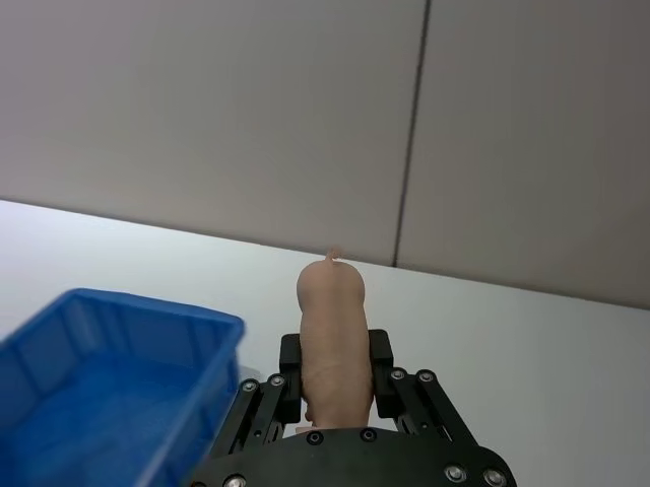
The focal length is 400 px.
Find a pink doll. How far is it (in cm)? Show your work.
Pixel: (332, 336)
Edges: (301, 341), (368, 336)
Size in the image = sqrt((368 - 301)^2 + (341 - 336)^2) = 67 px
Physical size ≈ 2.7 cm
Distance = focal length * physical size / size in the image = 400 * 2.7 / 67 = 16.1 cm
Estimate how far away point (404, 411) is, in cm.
13.8
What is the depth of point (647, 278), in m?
0.462
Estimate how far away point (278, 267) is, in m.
0.542
